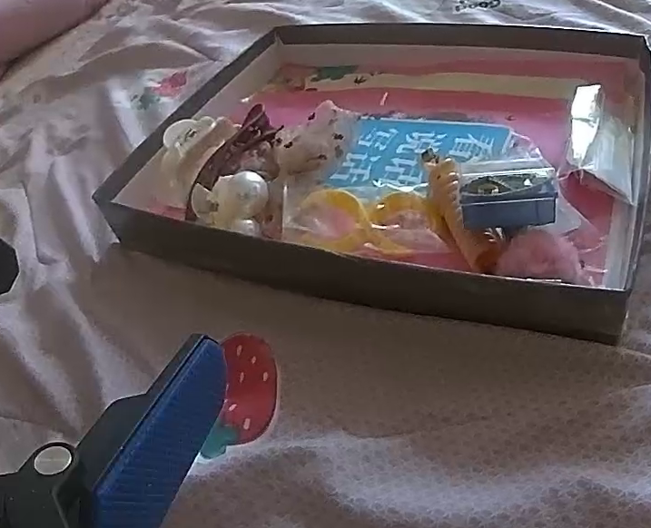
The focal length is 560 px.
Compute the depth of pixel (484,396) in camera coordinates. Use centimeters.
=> In camera coordinates, pixel (484,396) has a depth of 20.6 cm.
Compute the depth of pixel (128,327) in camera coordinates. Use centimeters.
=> In camera coordinates, pixel (128,327) has a depth of 28.4 cm.
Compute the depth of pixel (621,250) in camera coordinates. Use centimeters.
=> In camera coordinates, pixel (621,250) has a depth of 23.3 cm.
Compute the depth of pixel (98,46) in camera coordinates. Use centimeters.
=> In camera coordinates, pixel (98,46) has a depth of 62.9 cm.
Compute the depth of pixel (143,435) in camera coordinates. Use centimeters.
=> In camera coordinates, pixel (143,435) has a depth of 8.7 cm.
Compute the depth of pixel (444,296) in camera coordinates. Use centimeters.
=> In camera coordinates, pixel (444,296) has a depth of 22.3 cm.
